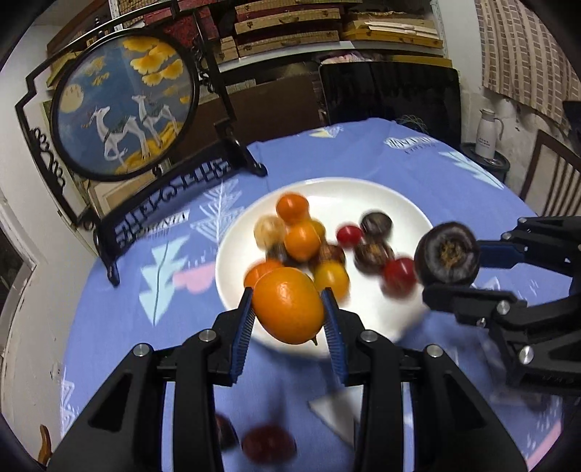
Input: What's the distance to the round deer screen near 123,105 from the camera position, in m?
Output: 0.261 m
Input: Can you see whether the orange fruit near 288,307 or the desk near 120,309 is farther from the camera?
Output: the desk
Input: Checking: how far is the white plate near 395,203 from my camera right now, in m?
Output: 0.271 m
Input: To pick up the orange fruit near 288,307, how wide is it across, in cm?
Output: 3.1 cm
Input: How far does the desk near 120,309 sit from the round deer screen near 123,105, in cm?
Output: 35.0 cm
